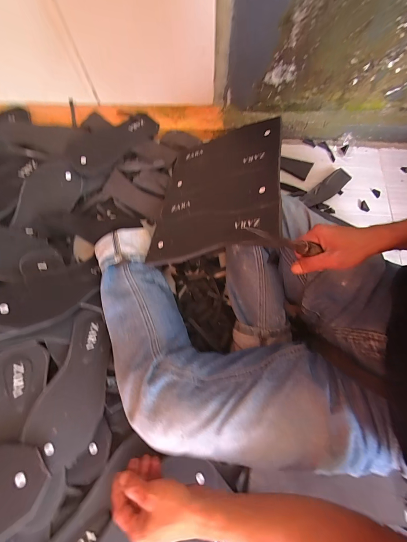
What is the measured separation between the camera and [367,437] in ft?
1.126

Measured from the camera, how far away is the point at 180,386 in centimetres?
33.5

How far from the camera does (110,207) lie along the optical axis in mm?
613

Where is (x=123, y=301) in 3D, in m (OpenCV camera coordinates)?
(-0.144, 0.055, 0.451)

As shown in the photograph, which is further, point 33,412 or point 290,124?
point 290,124

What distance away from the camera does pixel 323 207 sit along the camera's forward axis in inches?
24.36

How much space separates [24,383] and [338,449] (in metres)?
0.478

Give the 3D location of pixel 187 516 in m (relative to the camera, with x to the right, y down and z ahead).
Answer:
(-0.018, 0.269, 0.276)

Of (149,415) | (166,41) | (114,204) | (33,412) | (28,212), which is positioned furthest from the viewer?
(166,41)

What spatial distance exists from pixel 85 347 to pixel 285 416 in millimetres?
351

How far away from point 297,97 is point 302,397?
26.72 inches

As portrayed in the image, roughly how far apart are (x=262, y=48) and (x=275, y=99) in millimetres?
116

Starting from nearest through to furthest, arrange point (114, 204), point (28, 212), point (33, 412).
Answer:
point (33, 412), point (28, 212), point (114, 204)

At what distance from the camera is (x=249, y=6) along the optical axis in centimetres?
50.3

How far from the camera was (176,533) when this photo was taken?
0.278m

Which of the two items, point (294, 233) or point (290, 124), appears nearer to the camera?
point (294, 233)

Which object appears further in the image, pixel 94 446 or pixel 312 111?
pixel 312 111

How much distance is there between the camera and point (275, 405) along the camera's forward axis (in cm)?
34.6

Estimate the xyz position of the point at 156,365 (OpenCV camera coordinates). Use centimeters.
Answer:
(-6.5, 13.2, 35.2)

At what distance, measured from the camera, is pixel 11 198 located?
1.733 feet

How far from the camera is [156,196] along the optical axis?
587mm

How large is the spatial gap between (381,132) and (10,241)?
3.009 feet

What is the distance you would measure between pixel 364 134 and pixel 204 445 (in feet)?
2.638
